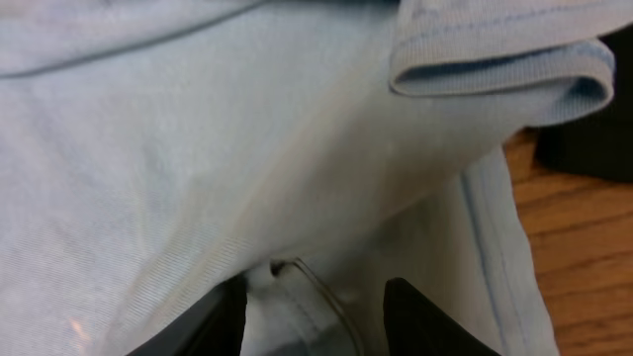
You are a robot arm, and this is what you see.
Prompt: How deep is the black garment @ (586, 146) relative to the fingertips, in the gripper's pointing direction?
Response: Something like 2.0 cm.

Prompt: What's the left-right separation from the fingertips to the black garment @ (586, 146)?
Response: Probably 8.3 cm to the right.

